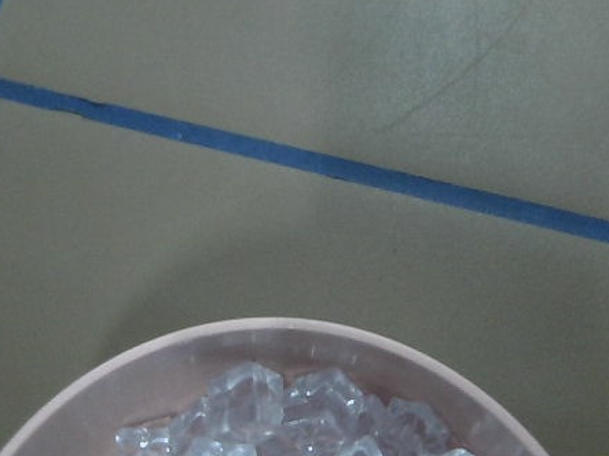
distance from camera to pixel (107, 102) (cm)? approximately 31.6 centimeters
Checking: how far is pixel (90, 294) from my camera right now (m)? approximately 0.299 meters
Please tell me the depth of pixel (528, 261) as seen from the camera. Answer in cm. approximately 28.4 centimeters
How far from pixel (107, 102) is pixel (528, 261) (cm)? approximately 21.4 centimeters
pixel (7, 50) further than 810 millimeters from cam no
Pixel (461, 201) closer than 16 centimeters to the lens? no
